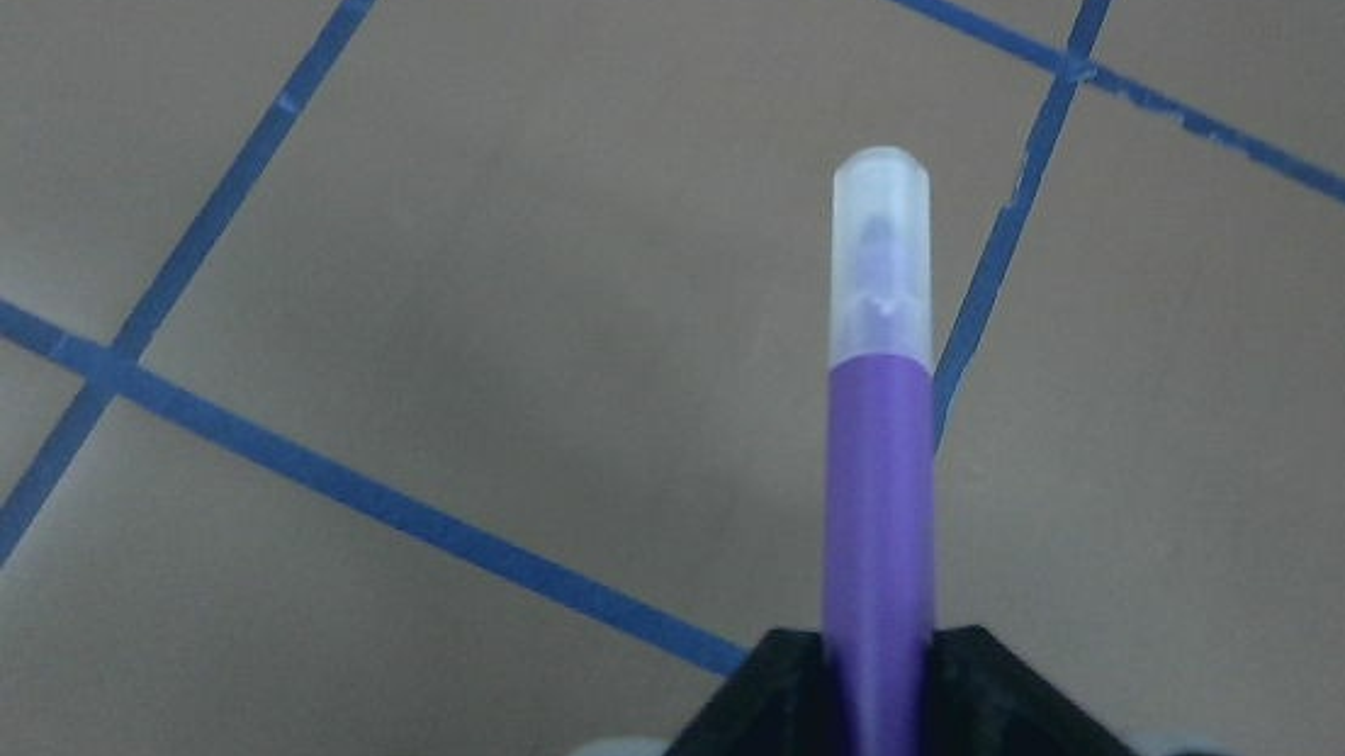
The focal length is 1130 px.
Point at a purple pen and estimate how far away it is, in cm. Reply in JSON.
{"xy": [879, 604], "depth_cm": 15.7}
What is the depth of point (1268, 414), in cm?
39.0
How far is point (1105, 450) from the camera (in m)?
0.379
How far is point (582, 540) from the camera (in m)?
0.347
